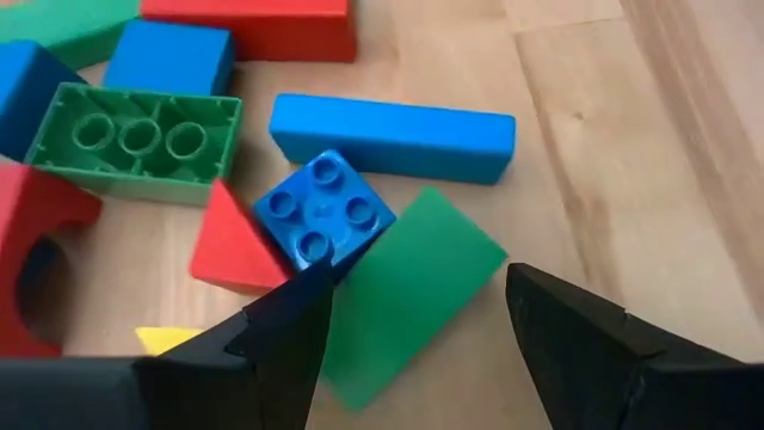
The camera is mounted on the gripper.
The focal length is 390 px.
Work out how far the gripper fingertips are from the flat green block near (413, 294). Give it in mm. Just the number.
3
